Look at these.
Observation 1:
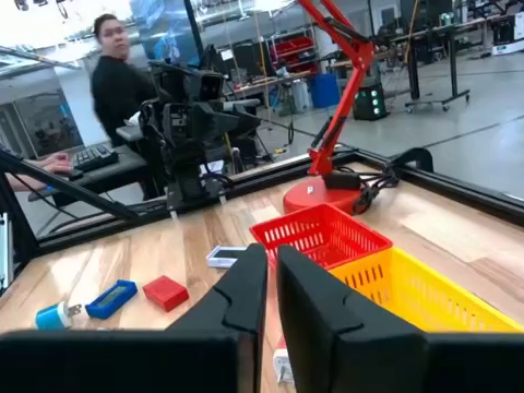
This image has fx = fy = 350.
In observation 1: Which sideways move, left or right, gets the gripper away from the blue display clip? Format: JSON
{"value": "right"}
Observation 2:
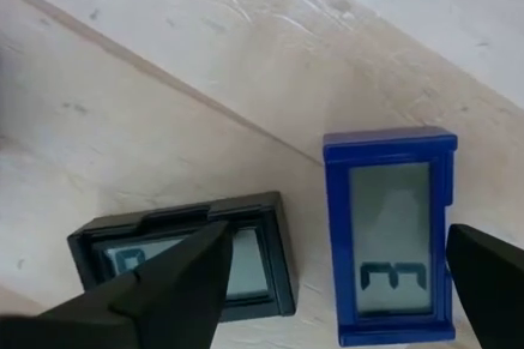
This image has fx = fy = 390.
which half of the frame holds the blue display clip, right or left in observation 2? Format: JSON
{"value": "right"}
